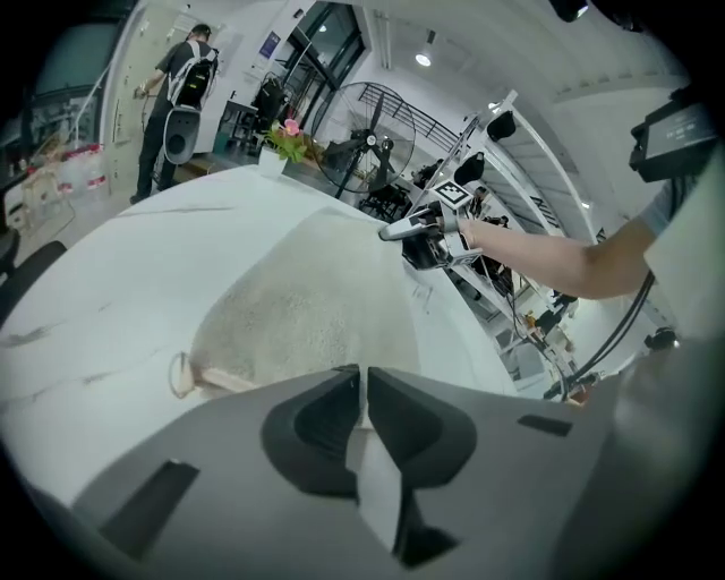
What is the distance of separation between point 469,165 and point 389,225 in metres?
1.061

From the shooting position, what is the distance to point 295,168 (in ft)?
8.710

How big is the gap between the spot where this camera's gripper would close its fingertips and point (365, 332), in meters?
0.053

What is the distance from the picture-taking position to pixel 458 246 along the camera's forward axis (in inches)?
10.61

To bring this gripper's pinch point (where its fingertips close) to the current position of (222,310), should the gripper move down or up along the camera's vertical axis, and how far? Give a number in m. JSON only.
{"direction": "up", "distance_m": 0.033}

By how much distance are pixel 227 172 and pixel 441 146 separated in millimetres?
7510

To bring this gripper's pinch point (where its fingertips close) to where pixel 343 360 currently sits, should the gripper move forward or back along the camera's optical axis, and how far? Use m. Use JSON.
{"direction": "forward", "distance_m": 0.026}

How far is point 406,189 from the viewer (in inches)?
88.27

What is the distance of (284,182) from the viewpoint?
0.405m

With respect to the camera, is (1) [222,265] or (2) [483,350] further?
(2) [483,350]

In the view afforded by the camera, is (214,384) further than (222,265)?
No

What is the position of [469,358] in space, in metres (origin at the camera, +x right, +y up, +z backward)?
(0.183, -0.124, -0.249)

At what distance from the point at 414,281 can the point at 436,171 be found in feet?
5.298

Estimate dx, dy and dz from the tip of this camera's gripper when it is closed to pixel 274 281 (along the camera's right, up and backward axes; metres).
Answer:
(-0.094, 0.058, -0.048)

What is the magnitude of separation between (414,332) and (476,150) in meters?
1.315

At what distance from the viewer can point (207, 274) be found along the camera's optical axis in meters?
0.127

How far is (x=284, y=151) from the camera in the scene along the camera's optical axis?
1.097 feet

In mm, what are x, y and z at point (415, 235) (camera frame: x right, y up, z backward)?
(101, 95, -307)

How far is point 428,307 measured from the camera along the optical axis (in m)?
0.300

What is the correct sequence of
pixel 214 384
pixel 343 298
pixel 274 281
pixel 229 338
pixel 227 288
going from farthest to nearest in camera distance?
pixel 343 298, pixel 274 281, pixel 227 288, pixel 229 338, pixel 214 384

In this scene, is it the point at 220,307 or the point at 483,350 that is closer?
the point at 220,307

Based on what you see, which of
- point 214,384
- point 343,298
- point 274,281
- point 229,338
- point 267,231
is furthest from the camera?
point 267,231

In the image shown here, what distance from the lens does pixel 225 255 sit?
15.3cm

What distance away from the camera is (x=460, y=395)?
0.066 meters

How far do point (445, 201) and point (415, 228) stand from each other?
7.8cm

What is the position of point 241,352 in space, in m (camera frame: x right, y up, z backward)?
(-0.084, -0.047, -0.102)

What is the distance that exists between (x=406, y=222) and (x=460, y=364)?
10.00 inches
